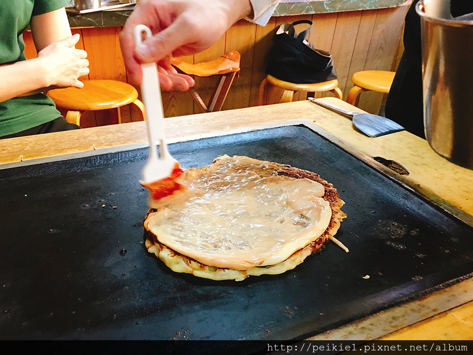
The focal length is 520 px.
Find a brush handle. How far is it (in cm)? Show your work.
Pixel: (151, 97)
Edges: (141, 24), (160, 157)
Size in pixels = sqrt((160 - 141)^2 + (157 - 24)^2) = 134 px
Real size ≈ 14.0 cm
Distance = focal length * real size / size in pixels = 520 * 14.0 / 134 = 54.3 cm
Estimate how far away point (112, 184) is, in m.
0.645
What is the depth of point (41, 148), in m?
0.716
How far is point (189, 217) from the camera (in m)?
0.587
